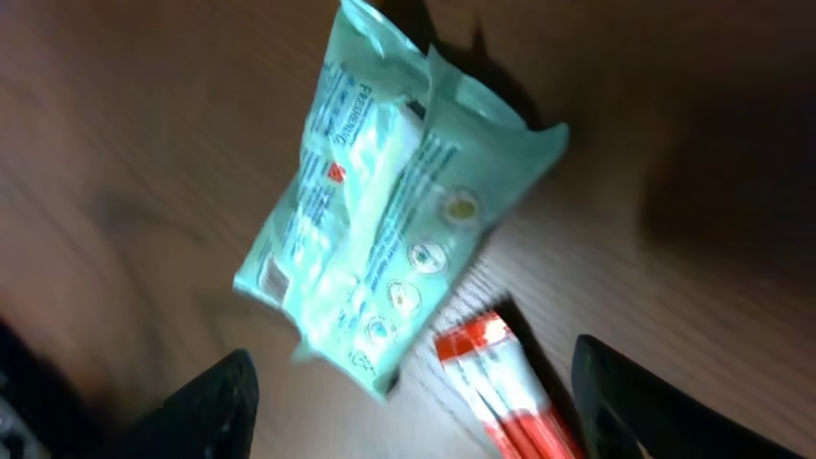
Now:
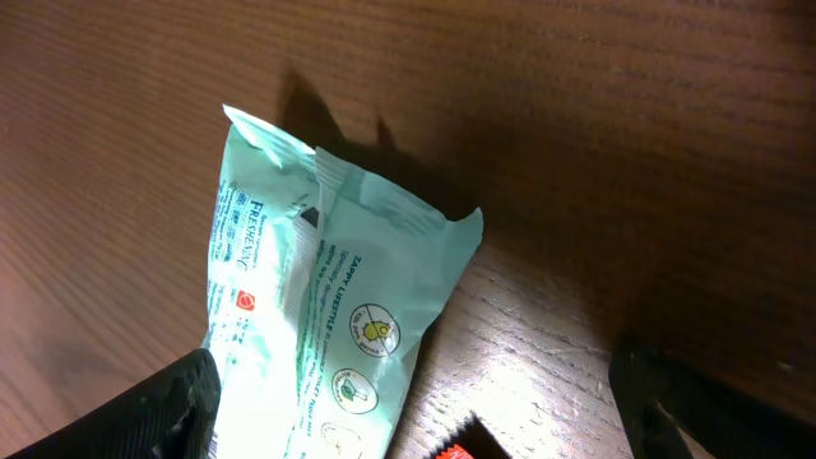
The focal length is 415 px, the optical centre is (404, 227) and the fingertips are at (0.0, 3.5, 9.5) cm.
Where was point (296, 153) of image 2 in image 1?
[400, 47]
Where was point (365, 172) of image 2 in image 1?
[464, 76]
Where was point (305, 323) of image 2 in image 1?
[390, 197]
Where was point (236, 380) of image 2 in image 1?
[315, 238]
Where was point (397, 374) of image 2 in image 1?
[467, 247]
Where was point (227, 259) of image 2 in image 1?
[327, 133]
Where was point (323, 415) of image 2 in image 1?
[392, 272]
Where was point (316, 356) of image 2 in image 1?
[396, 225]
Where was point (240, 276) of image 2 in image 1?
[336, 149]
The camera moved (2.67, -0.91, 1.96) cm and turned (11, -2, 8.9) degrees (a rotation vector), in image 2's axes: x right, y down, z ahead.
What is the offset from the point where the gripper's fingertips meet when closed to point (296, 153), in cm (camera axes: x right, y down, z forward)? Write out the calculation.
In image 1: (400, 47)
Lens distortion: small
Corrected for the turn = (400, 47) rotated by (-11, 2, -8.9) degrees = (394, 137)
Disparity in x = 394 - 296 = 98 px
Pixels from centre = 394 - 404 = -10 px
Depth = (focal length * move right - pixels from centre * move ahead) / disparity = (415 * 2.67 - (-10) * 1.96) / 98 = (1108.05 - (-19.6)) / 98 = 1127.65 / 98 = 11.5 cm
Right of the camera = (x - centre x) * depth / focal length = (296 - 404) * 11.5 / 415 = -3.0 cm
Down from the camera = (y - centre y) * depth / focal length = (153 - 227) * 11.5 / 415 = -2.1 cm
Offset = (right, down, depth) - fingertips = (-3.0, -2.1, 11.5) - (0.0, 3.5, 9.5) = (-3.0, -5.6, 2.0) cm
Would the fingertips close on that exact spot? no
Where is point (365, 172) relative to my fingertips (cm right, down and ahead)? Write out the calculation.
In image 1: (464, 76)
Lens distortion: small
Corrected for the turn = (464, 76) rotated by (-11, 2, -8.9) degrees = (458, 152)
Disparity in x = 458 - 365 = 93 px
Pixels from centre = 458 - 404 = 54 px
Depth = (focal length * move right - pixels from centre * move ahead) / disparity = (415 * 2.67 - 54 * 1.96) / 93 = (1108.05 - 105.84) / 93 = 1002.21 / 93 = 10.8 cm
Right of the camera = (x - centre x) * depth / focal length = (365 - 404) * 10.8 / 415 = -1.0 cm
Down from the camera = (y - centre y) * depth / focal length = (172 - 227) * 10.8 / 415 = -1.4 cm
Offset = (right, down, depth) - fingertips = (-1.0, -1.4, 10.8) - (0.0, 3.5, 9.5) = (-1.0, -4.9, 1.3) cm
Would the fingertips close on that exact spot? no
